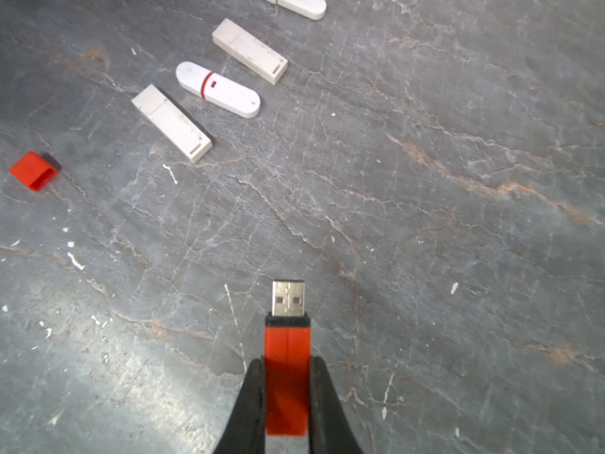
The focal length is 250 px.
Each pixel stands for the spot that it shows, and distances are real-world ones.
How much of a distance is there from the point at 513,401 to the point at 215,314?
0.659 feet

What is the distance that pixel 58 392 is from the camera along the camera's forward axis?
130 millimetres

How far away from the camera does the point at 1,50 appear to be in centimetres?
15.8

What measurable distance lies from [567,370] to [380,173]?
0.18m

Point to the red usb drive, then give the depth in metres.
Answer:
(288, 337), 0.087 metres

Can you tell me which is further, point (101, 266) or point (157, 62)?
point (157, 62)

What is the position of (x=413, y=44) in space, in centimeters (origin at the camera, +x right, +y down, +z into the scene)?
(9.3, -14.4, 22.0)

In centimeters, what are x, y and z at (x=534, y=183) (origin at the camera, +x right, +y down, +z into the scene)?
(18.3, -3.2, 21.4)

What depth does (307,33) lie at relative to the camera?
0.667 ft

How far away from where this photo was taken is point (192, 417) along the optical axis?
140mm

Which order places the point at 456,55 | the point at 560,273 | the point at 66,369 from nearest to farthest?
the point at 66,369 < the point at 560,273 < the point at 456,55

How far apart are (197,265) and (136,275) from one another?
0.04 m

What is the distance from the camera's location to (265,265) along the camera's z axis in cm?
16.4

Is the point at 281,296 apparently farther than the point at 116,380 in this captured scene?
No

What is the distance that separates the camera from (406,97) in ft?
0.68

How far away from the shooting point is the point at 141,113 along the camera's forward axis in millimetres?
167

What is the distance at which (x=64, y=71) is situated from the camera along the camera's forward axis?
16.3 cm

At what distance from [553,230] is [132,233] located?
0.30 metres
